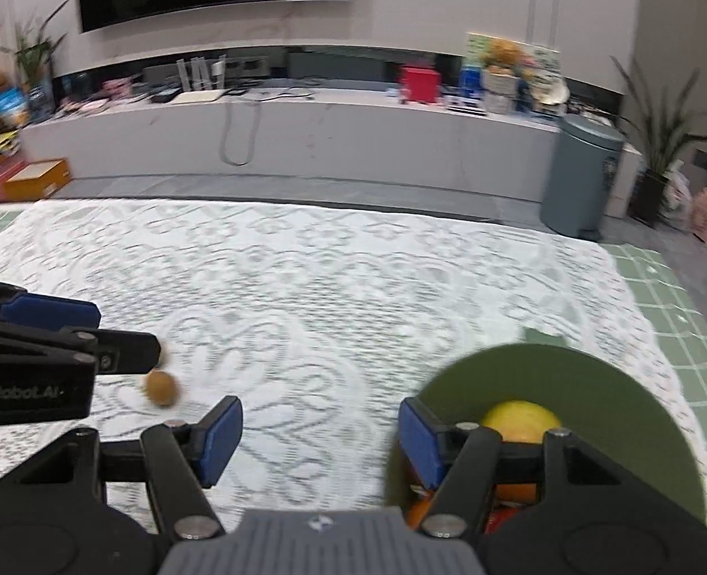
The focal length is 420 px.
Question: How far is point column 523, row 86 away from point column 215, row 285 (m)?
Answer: Approx. 1.55 m.

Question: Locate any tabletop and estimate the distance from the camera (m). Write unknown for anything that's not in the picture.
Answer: column 328, row 286, 0.41 m

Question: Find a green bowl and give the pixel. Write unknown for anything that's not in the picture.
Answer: column 627, row 394

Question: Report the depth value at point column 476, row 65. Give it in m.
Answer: Approx. 1.46 m.

